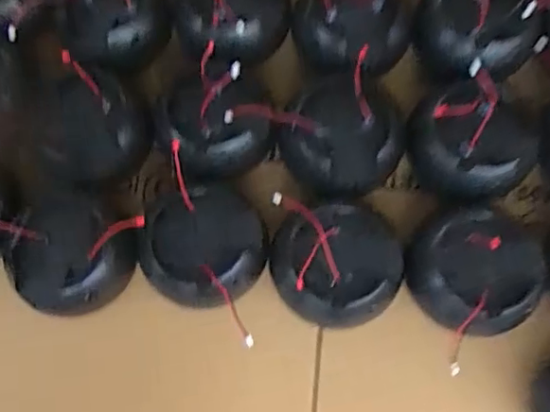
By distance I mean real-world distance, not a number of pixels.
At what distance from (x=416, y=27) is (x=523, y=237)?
255mm

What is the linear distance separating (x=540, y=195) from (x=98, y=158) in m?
0.487

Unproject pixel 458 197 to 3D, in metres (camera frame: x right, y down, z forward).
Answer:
(0.185, -0.009, 0.605)

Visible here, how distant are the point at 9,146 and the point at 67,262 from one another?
0.484ft

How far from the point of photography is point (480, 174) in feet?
1.937

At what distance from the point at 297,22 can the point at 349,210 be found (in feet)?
0.755

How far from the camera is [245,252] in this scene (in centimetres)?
57.8

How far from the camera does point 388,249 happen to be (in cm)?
59.1

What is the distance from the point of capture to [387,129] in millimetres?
603

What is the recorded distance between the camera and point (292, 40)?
681 millimetres

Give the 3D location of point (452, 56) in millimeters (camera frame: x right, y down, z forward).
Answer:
(197, -167, 665)

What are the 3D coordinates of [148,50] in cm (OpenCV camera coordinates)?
(-14.5, -17.7, 67.1)

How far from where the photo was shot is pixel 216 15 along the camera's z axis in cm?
65.2

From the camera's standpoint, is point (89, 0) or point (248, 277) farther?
point (89, 0)

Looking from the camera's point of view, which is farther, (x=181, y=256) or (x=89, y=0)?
(x=89, y=0)

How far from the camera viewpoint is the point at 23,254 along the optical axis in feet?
1.914

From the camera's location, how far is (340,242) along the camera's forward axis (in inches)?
23.20

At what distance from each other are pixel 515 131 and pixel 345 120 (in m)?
0.172

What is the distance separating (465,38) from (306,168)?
0.754ft

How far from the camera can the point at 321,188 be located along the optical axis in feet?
2.051
